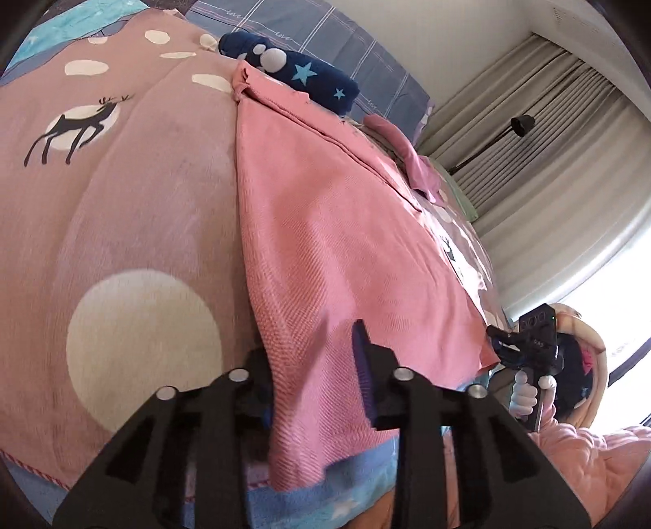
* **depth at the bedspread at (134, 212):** 96 millimeters.
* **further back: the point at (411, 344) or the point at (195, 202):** The point at (411, 344).
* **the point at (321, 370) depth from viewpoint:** 103 millimeters.
